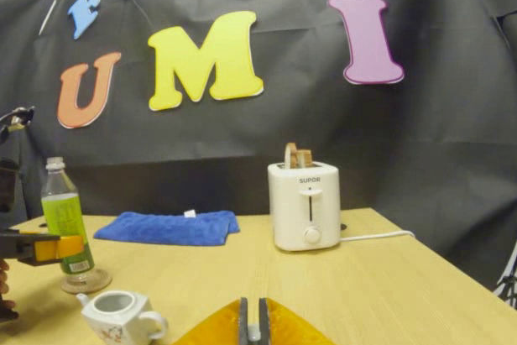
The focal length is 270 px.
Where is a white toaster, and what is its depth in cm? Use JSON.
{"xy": [305, 205], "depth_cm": 45.7}
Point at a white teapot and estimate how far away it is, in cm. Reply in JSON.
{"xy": [121, 320], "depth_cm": 18.4}
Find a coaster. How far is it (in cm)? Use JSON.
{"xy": [87, 283], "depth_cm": 33.2}
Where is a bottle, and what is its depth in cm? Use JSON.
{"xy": [64, 222], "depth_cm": 29.3}
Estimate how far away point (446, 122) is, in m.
0.54
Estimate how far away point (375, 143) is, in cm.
62.8
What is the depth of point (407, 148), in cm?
60.4
